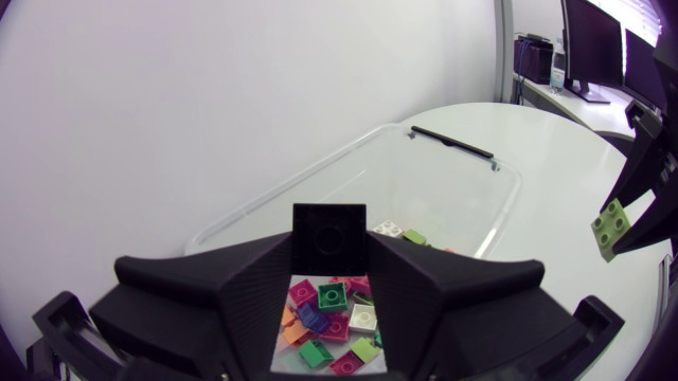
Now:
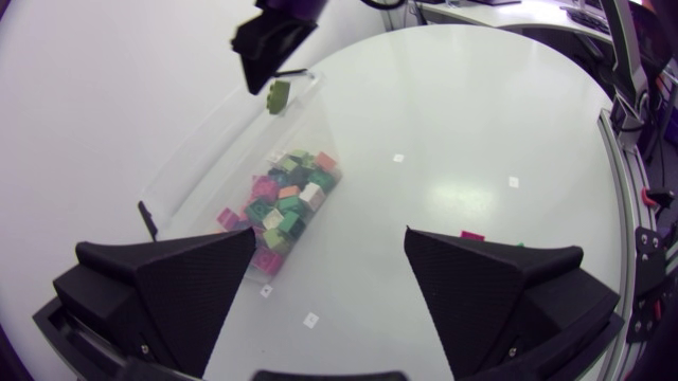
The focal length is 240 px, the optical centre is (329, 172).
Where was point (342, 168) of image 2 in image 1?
hidden
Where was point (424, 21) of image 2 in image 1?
[518, 97]
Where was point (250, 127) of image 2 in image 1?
[371, 187]
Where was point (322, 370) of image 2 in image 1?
out of view
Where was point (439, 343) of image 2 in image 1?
out of view
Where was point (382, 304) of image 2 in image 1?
out of view
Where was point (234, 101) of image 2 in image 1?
[366, 146]
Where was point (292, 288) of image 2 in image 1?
out of view
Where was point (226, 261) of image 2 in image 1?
on the gripper
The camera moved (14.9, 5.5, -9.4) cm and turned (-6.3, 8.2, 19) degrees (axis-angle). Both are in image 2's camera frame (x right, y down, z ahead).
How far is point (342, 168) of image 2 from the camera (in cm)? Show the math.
Same point in image 1: hidden, so can't triangulate
Depth ≈ 41.7 cm
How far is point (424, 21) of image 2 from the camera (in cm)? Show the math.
Same point in image 1: (518, 97)
Lens distortion: too large to triangulate
Depth ≈ 116.9 cm
